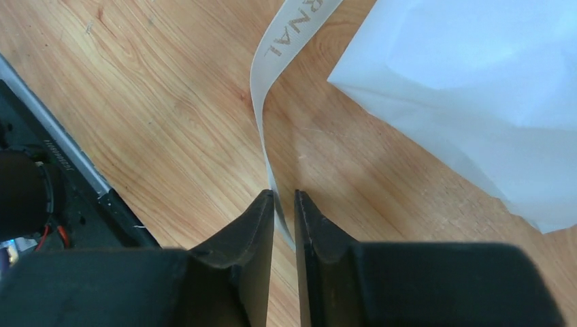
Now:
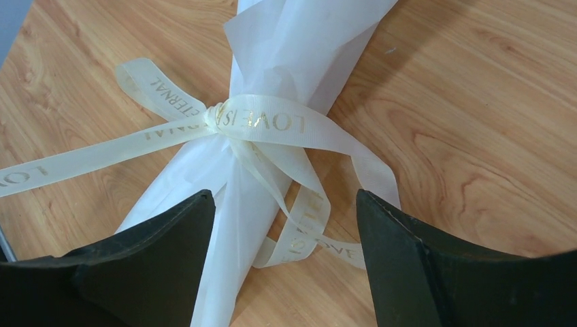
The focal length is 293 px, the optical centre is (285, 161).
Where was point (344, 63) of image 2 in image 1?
out of view
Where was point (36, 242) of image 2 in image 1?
[83, 84]
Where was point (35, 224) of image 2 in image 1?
[77, 54]
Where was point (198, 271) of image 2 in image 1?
on the gripper
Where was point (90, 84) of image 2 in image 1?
out of view
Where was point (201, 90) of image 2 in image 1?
out of view
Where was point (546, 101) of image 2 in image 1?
out of view
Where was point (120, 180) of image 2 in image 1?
out of view
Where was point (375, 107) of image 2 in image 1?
out of view
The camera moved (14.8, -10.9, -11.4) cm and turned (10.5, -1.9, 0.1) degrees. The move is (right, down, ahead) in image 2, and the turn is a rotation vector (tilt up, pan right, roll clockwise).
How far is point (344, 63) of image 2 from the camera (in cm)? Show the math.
In image 1: out of view, so can't triangulate
Depth by eye ≈ 18.3 cm
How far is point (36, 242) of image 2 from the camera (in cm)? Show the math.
In image 1: (83, 84)
Lens distortion: small
Corrected for the turn = (83, 84) rotated by (-10.5, 1.9, -0.1) degrees = (103, 141)
Parallax in y = 141 - 242 = -101 px
Pixels from centre = 141 - 161 = -20 px
Depth = (focal length * move down - pixels from centre * move ahead) / parallax = (293 * (-10.9) - (-20) * (-11.4)) / (-101) = (-3193.7 - 228) / (-101) = -3421.7 / (-101) = 33.9 cm
